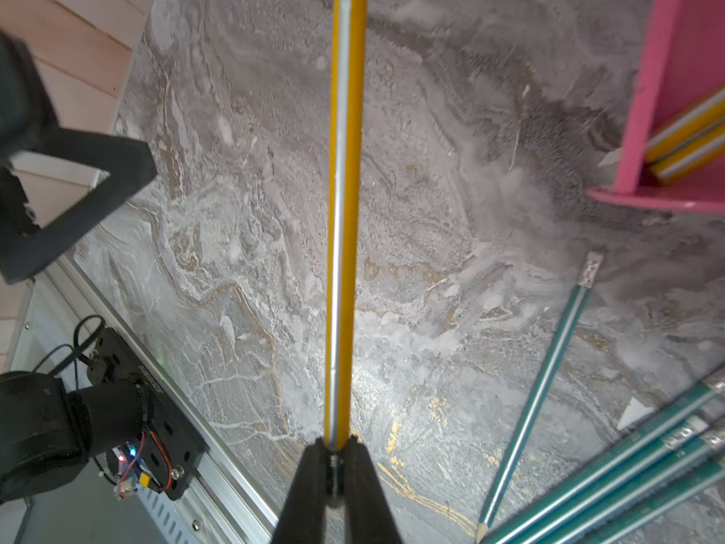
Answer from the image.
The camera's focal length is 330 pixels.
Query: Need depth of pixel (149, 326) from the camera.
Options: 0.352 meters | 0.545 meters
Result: 0.352 meters
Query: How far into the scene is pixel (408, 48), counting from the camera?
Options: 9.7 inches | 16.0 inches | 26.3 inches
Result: 9.7 inches
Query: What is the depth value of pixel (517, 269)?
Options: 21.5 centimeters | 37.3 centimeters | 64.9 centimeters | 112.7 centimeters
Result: 21.5 centimeters
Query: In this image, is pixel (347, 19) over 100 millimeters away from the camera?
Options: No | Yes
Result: No
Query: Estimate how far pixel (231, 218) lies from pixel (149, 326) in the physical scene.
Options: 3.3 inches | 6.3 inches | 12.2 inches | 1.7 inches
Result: 6.3 inches
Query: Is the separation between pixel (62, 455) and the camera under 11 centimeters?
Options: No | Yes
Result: No
